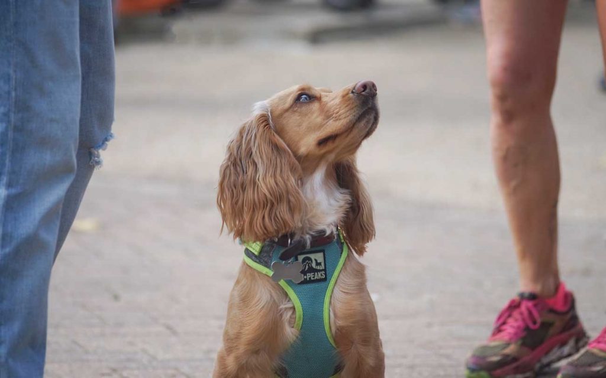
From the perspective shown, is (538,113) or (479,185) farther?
(479,185)

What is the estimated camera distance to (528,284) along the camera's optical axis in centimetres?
376

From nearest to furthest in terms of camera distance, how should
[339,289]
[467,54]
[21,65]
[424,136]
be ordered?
[21,65] → [339,289] → [424,136] → [467,54]

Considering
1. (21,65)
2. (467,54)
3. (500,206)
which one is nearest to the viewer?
(21,65)

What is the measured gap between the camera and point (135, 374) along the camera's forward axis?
3.69 m

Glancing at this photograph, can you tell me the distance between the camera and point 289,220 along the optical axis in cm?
304

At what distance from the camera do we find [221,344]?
4125 mm

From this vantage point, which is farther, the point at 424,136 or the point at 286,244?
the point at 424,136

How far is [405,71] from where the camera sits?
43.5 ft

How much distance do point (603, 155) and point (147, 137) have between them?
439cm

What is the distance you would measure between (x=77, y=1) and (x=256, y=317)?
113cm

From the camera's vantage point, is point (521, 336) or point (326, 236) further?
point (521, 336)

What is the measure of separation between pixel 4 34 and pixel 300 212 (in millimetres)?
1165

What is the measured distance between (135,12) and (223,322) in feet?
42.6

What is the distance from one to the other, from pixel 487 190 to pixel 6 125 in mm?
5373

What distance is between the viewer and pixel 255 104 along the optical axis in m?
3.36

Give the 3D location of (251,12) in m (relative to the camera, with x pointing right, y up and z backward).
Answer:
(-1.00, 3.45, -17.98)

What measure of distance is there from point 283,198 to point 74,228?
3.44 m

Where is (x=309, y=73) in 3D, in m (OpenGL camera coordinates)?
(0.09, 1.58, -12.59)

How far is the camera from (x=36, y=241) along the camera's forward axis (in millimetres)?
2430

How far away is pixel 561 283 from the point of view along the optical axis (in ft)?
12.5

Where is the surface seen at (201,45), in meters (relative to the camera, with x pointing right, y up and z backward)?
(-1.73, 2.45, -15.63)

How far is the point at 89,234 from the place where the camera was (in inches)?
238
